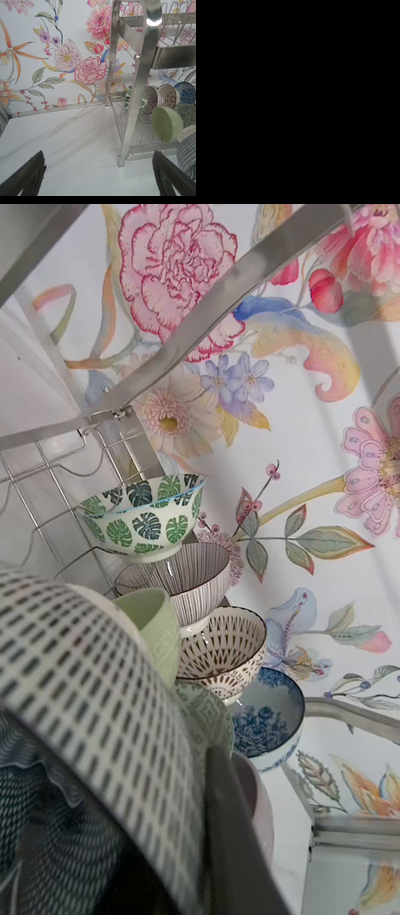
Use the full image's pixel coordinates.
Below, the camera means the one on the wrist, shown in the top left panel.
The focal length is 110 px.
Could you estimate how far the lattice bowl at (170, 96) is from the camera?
Approx. 45.8 cm.
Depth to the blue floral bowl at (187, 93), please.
Approx. 49.5 cm.
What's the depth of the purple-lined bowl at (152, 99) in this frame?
Approx. 50.2 cm.
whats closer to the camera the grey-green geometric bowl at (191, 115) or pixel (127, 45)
The grey-green geometric bowl at (191, 115).
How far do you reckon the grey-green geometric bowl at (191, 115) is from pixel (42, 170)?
Approx. 46.3 cm.
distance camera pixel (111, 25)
Approx. 28.9 cm.
